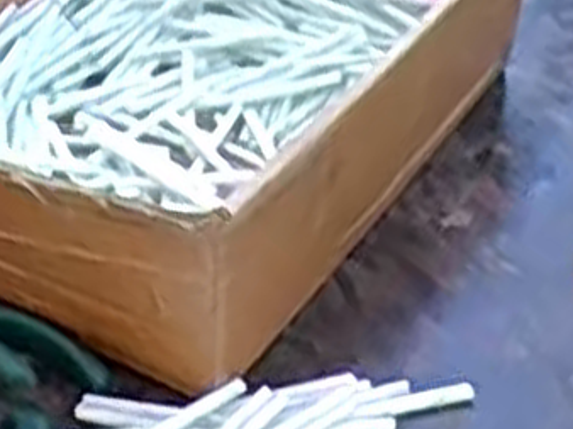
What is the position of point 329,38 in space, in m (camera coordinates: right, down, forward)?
(0.022, -0.091, 0.672)

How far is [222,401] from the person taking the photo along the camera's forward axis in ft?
1.577

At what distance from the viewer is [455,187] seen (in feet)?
2.020

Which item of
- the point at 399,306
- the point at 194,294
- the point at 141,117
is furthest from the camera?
the point at 141,117

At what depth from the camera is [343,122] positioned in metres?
0.505

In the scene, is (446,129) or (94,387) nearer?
(94,387)

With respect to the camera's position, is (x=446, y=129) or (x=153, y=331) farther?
(x=446, y=129)

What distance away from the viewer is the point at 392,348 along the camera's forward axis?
523 mm

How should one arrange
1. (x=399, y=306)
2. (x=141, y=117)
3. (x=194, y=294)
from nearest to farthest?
(x=194, y=294) < (x=399, y=306) < (x=141, y=117)

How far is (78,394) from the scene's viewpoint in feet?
1.611

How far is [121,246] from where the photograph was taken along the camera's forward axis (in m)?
0.459

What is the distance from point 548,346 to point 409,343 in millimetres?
55

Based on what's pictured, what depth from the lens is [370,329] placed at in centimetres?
53.3

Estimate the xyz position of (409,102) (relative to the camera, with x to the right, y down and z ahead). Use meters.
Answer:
(0.052, -0.048, 0.564)

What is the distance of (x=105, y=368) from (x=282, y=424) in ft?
0.239

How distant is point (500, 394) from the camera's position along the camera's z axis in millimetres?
506

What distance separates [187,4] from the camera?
2.303 ft

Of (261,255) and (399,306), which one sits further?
(399,306)

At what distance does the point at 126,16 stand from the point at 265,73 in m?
0.087

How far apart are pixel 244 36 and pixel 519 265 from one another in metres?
0.207

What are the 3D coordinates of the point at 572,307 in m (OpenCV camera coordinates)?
(0.117, 0.039, 0.543)

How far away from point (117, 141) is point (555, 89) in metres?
0.234

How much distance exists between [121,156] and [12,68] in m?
0.077
